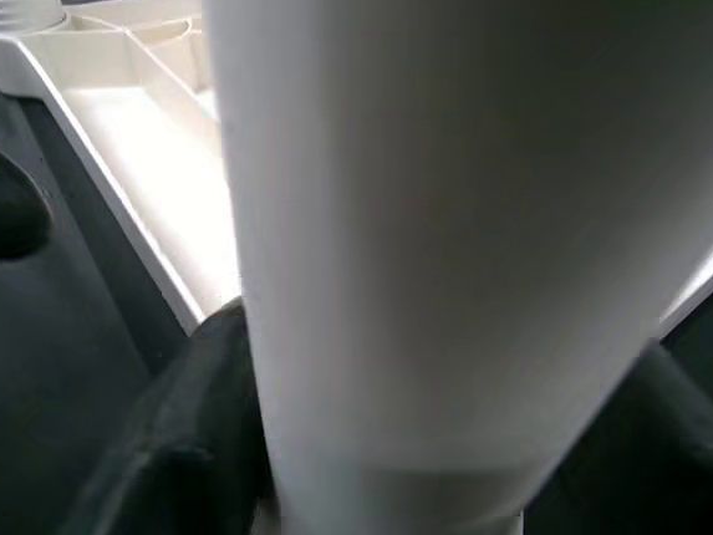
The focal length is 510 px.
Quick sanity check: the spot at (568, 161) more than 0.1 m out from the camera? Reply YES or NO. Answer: NO
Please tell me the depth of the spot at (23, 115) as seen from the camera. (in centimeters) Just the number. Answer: 30.9
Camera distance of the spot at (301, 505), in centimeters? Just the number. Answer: 6.3
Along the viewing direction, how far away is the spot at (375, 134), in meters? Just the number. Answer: 0.045
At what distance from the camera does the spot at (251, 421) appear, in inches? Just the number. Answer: 2.4
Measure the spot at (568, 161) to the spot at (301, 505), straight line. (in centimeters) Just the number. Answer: 5.0
